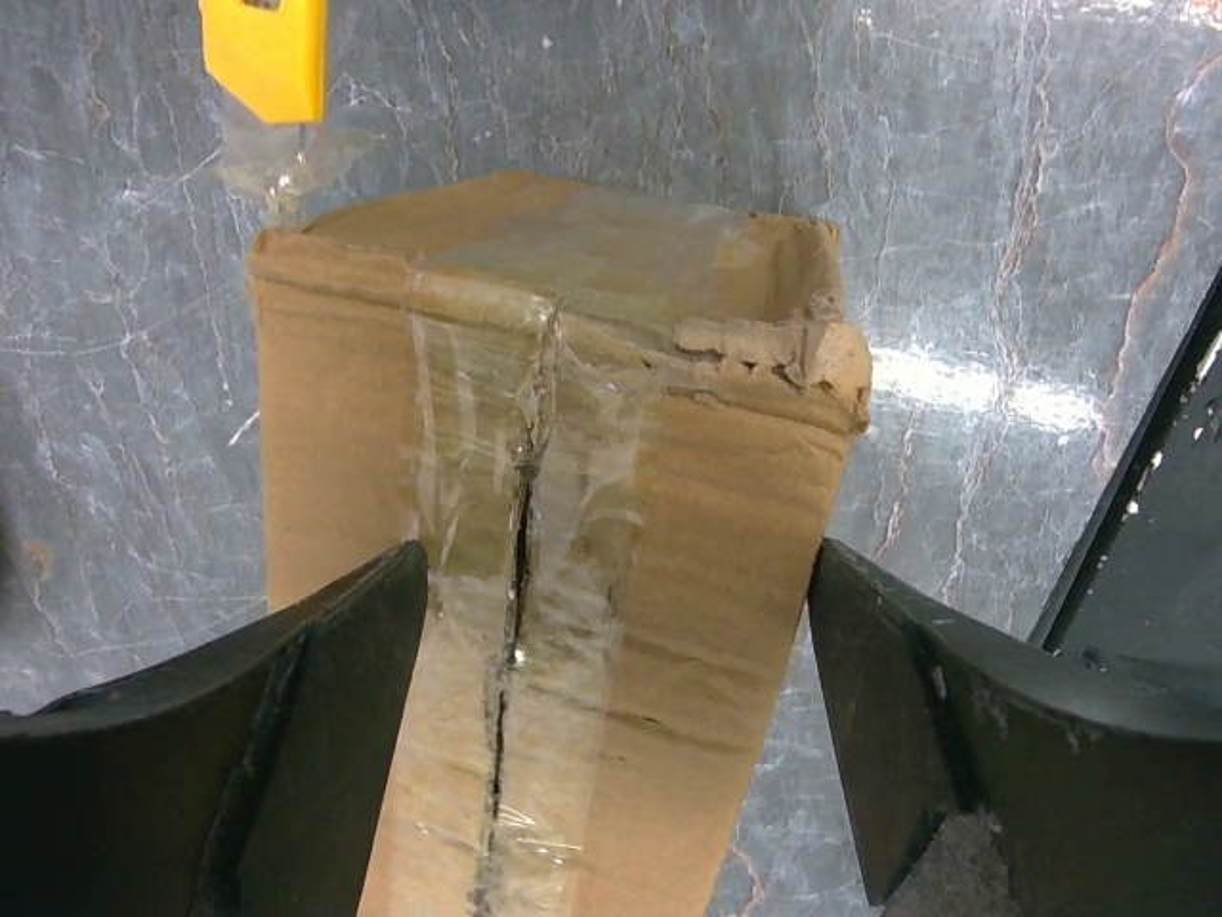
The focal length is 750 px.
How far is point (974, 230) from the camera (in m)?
0.235
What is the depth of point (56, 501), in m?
0.345
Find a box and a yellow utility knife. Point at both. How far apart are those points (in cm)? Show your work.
Box: pixel (587, 390), depth: about 12.6 cm
Yellow utility knife: pixel (264, 46), depth: about 12.9 cm
Gap across the image: about 8.2 cm
Depth gap = 12.9 - 12.6 = 0.3 cm
Distance = sqrt(gap across the image^2 + depth gap^2) = sqrt(8.2^2 + 0.3^2) = 8.2 cm
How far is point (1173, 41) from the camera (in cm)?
20.7
